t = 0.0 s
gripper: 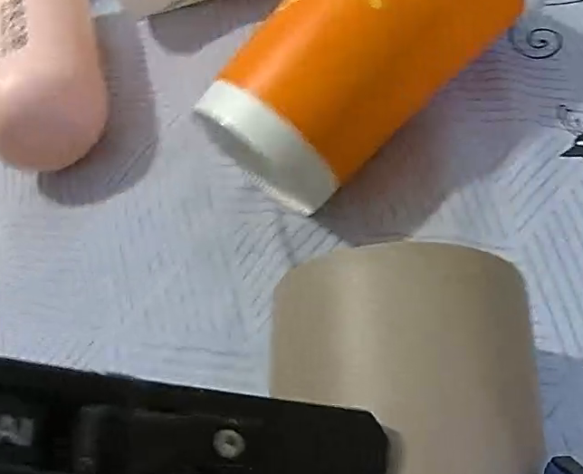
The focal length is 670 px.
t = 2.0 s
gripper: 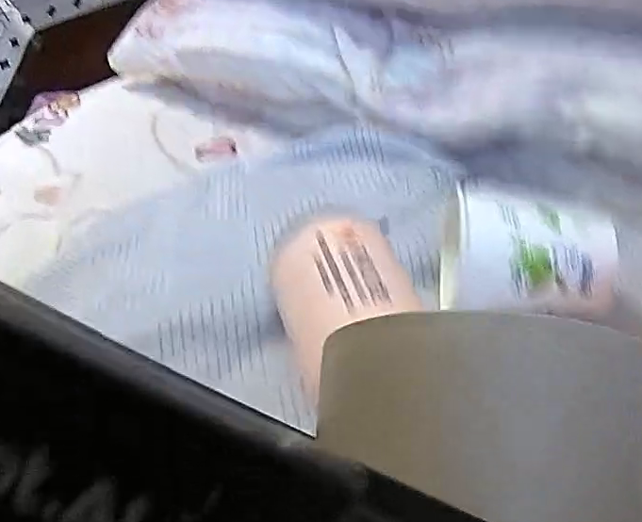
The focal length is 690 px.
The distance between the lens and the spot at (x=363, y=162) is 54 cm.
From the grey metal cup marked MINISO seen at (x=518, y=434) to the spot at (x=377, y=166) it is 43 cm.
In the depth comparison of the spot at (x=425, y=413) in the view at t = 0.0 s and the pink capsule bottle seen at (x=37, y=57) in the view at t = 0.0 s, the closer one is the spot at (x=425, y=413) in the view at t = 0.0 s.
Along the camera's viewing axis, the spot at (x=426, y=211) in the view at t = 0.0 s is 26 cm out.
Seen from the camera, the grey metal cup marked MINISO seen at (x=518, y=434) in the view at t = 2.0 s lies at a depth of 11 cm.
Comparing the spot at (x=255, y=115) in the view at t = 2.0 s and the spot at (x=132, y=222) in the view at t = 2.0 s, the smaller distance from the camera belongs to the spot at (x=132, y=222) in the view at t = 2.0 s.
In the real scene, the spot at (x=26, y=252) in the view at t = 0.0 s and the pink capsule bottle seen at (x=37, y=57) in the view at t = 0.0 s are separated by 9 cm, point to point.
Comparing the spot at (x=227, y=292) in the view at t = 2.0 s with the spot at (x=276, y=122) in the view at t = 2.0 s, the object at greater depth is the spot at (x=276, y=122) in the view at t = 2.0 s.
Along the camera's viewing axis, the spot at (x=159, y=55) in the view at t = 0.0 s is 33 cm out.
